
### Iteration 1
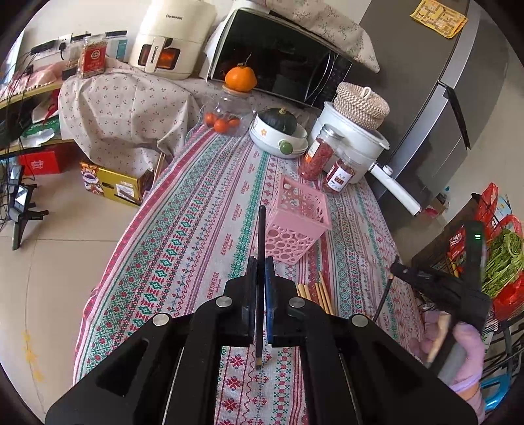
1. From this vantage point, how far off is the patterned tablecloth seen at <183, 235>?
The camera is separated from the patterned tablecloth seen at <183, 235> by 11 in.
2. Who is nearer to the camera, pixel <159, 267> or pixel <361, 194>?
In the depth comparison of pixel <159, 267> and pixel <361, 194>, the closer one is pixel <159, 267>.
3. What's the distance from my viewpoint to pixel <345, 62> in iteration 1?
Pixel <345, 62> in iteration 1 is at a depth of 21 in.
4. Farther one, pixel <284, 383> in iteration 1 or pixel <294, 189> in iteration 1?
Of pixel <284, 383> in iteration 1 and pixel <294, 189> in iteration 1, the one farther from the camera is pixel <294, 189> in iteration 1.

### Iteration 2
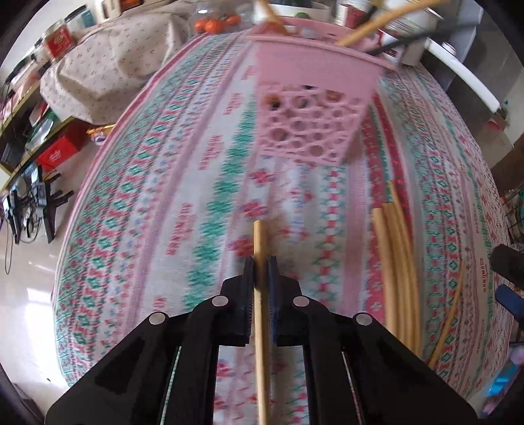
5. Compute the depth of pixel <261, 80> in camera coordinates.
The photo places pixel <261, 80> at a depth of 4 in.
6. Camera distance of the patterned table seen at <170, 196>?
The patterned table seen at <170, 196> appears at a camera distance of 6 in.
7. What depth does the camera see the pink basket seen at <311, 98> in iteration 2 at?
The pink basket seen at <311, 98> in iteration 2 is at a depth of 4 in.

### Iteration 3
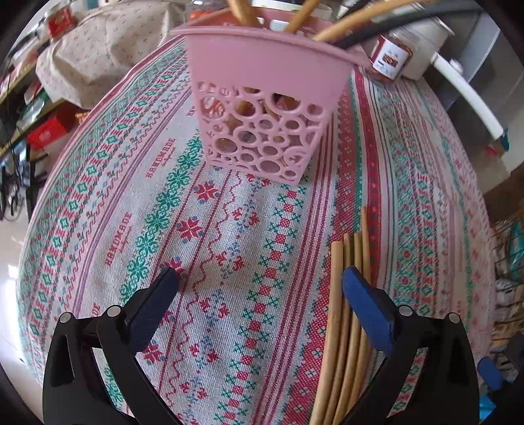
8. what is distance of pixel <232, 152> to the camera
Pixel <232, 152> appears at a camera distance of 5 in.
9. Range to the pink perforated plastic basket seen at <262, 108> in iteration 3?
The camera is separated from the pink perforated plastic basket seen at <262, 108> in iteration 3 by 3 in.
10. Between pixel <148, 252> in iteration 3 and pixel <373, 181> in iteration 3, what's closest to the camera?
For pixel <148, 252> in iteration 3 versus pixel <373, 181> in iteration 3, closer to the camera is pixel <148, 252> in iteration 3.
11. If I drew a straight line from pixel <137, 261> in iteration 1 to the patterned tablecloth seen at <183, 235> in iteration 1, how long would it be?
The distance from pixel <137, 261> in iteration 1 to the patterned tablecloth seen at <183, 235> in iteration 1 is 3 in.
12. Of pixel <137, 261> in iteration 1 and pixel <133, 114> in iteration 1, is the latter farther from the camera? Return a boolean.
true
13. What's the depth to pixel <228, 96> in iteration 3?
From the look of it, pixel <228, 96> in iteration 3 is 3 in from the camera.
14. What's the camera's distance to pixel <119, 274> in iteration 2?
The camera sees pixel <119, 274> in iteration 2 at a depth of 5 in.
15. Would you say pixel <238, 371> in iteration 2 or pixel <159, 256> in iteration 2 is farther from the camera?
Checking pixel <238, 371> in iteration 2 against pixel <159, 256> in iteration 2, the farther from the camera turns out to be pixel <159, 256> in iteration 2.
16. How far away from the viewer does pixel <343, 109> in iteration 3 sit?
The photo places pixel <343, 109> in iteration 3 at a depth of 7 in.
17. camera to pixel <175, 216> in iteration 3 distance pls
From the lens, pixel <175, 216> in iteration 3 is about 5 in away.
